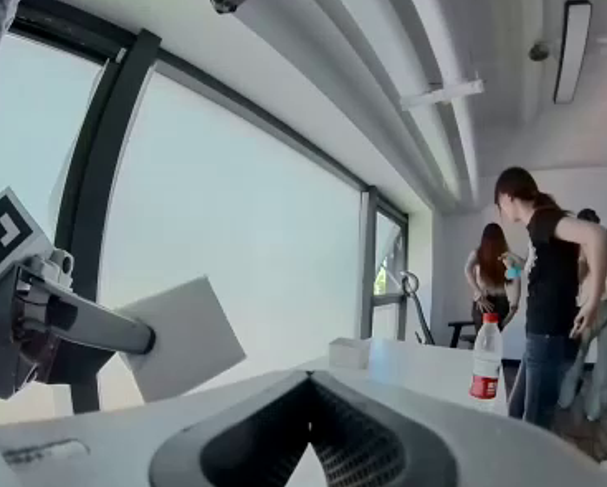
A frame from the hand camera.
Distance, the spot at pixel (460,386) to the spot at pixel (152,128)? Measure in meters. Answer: Approximately 1.28 m
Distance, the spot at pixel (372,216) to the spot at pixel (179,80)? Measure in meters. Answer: Approximately 1.53 m
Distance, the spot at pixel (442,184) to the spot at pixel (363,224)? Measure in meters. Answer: Approximately 1.11 m
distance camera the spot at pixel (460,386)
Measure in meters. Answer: Approximately 0.57 m
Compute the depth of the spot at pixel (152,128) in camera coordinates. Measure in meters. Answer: Approximately 0.76 m
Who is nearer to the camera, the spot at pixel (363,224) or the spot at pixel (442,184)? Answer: The spot at pixel (363,224)
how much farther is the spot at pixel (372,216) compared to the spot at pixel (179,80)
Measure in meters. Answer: Approximately 1.08 m
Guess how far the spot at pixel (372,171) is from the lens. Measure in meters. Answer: Approximately 1.62 m
